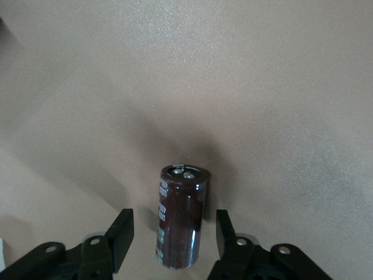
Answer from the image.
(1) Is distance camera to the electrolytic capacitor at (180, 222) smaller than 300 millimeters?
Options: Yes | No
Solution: Yes
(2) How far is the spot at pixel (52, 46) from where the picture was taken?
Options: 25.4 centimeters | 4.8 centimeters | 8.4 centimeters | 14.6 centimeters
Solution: 14.6 centimeters
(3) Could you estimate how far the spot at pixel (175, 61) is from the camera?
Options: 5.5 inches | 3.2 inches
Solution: 5.5 inches
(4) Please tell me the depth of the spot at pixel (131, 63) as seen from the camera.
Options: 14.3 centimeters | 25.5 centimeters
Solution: 14.3 centimeters
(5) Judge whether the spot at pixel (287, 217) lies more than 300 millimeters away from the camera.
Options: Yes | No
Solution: No
